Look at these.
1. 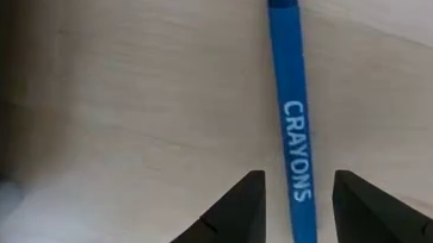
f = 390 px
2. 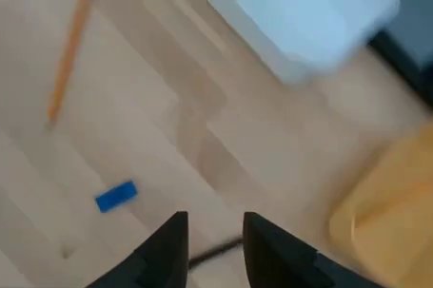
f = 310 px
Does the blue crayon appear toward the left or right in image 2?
left
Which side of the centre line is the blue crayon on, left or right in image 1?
right
